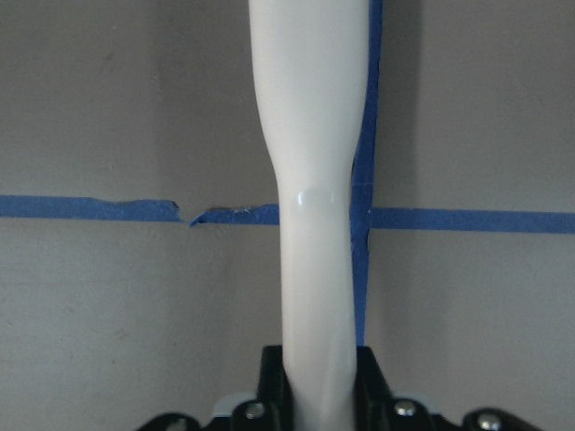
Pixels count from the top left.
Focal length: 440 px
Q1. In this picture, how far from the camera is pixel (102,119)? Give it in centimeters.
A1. 19.1 centimeters

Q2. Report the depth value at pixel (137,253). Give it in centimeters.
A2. 19.8 centimeters

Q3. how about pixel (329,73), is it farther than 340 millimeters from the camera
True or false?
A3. False

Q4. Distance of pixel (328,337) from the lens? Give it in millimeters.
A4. 140 millimeters

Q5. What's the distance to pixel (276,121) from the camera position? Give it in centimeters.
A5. 15.1 centimeters

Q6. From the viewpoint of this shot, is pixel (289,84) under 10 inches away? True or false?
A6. True

